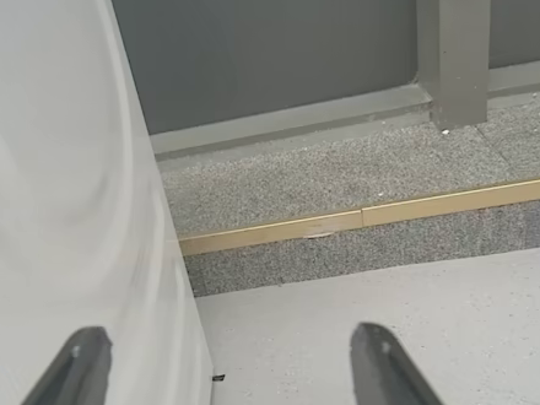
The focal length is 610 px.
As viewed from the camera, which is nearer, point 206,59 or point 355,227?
point 355,227

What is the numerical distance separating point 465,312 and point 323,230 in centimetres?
25.2

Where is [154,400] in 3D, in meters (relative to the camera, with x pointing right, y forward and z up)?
(-0.110, 0.537, -0.183)

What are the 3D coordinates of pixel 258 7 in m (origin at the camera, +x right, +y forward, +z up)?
(-0.028, 1.207, 0.359)

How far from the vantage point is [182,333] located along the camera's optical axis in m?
0.698

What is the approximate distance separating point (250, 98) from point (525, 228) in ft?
1.929

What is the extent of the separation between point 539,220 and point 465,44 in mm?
330

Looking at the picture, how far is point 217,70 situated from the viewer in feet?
4.104

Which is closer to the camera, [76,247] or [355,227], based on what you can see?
[76,247]

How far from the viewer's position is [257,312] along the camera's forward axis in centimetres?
97.2

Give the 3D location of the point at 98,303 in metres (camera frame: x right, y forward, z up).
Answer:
(-0.132, 0.447, -0.076)

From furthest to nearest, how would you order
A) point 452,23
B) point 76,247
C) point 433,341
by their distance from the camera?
point 452,23 > point 433,341 > point 76,247

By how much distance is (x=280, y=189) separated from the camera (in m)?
1.079

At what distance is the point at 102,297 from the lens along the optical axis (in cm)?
45.5

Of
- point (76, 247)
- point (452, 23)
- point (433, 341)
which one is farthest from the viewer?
point (452, 23)

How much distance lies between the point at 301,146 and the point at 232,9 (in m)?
0.284

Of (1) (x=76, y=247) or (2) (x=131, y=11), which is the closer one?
(1) (x=76, y=247)

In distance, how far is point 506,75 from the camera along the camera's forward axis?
49.77 inches

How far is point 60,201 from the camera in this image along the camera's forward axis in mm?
411

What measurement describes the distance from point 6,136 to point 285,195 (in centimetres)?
73.0

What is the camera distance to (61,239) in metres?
0.398

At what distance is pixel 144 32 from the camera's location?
1.208 meters

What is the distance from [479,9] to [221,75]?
479 millimetres
